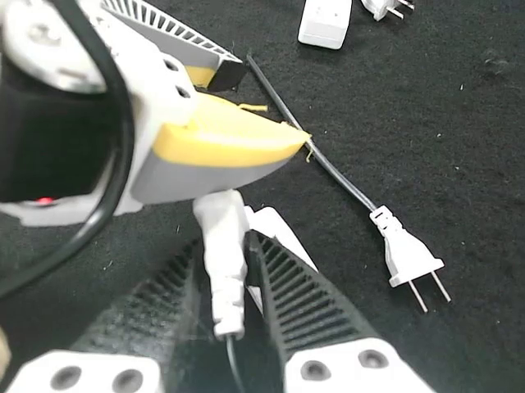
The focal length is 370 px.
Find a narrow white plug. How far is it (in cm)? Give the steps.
Pixel: (325, 20)
Opposite edges: (301, 16), (348, 26)
Size in pixels = √((348 − 301)² + (26 − 16)²) = 48 px
Real size ≈ 3.1 cm
Distance from the camera = focal length × real size ÷ size in pixels = 370 × 3.1 ÷ 48 = 23.9 cm
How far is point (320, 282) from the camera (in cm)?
10.0
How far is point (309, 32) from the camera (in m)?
0.246
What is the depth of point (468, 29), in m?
0.269
